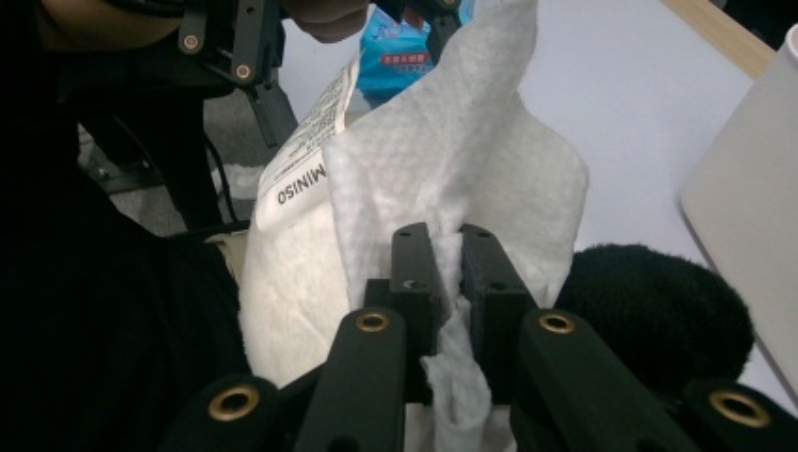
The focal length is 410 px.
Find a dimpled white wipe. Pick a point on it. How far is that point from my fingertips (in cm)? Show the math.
Where the fingertips would meet: pixel (431, 250), depth ~ 11.2 cm
Dimpled white wipe: pixel (446, 161), depth ~ 12.2 cm
Ahead = object depth - fingertip depth = 12.2 - 11.2 = 1.0 cm
Right of the fingertips ~ 0.6 cm
Down from the fingertips ~ -2.6 cm
Total distance = sqrt(ahead**2 + right**2 + down**2) = sqrt(1.0**2 + 0.6**2 + (-2.6)**2) = 2.8 cm
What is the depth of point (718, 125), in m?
0.402
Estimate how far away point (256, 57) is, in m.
0.156
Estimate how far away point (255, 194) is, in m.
1.256
